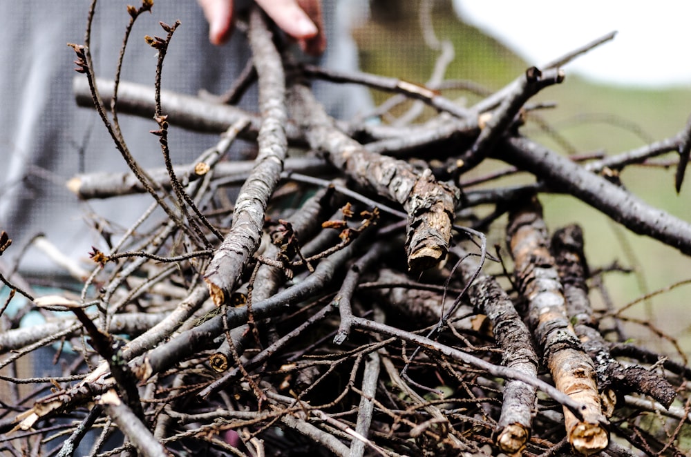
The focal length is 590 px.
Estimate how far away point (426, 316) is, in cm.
38.5
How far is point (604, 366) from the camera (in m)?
0.323
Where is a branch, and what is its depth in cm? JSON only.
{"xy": [262, 170], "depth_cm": 35.3}
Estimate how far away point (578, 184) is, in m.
0.438
